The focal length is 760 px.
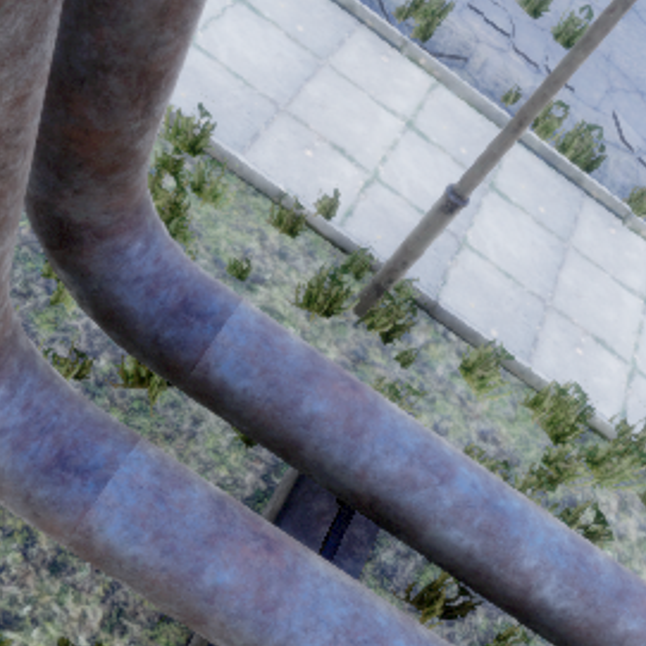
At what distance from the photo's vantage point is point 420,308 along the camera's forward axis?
642 centimetres

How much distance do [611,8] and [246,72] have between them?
146 inches

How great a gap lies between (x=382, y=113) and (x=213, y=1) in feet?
6.16

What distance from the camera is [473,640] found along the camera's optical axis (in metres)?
4.85

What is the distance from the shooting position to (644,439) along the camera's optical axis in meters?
6.32

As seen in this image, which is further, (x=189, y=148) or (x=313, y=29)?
(x=313, y=29)

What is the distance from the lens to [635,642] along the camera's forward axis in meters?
3.87

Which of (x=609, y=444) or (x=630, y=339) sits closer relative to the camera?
(x=609, y=444)

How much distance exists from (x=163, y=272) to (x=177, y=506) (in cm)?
119

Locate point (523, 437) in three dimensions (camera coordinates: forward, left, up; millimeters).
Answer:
(6125, -1585, -947)

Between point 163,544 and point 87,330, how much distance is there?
222cm

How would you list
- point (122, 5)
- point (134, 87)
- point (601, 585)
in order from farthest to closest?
point (601, 585), point (134, 87), point (122, 5)

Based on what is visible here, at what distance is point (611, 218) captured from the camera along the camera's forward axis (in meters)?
8.61

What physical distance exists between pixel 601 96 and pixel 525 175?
2.59 meters

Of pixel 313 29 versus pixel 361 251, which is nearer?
pixel 361 251

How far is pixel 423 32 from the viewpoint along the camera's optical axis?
8742 mm

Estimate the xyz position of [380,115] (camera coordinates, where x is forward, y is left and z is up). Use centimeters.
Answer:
(769, -52, 194)

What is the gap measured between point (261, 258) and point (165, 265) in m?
2.23

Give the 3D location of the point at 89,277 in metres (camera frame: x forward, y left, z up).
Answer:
(3.58, 1.11, 0.19)

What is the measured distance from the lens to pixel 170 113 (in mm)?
6167

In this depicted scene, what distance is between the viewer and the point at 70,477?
2972 mm

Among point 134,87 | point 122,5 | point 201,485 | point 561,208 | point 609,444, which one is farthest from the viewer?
point 561,208

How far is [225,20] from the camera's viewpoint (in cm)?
739
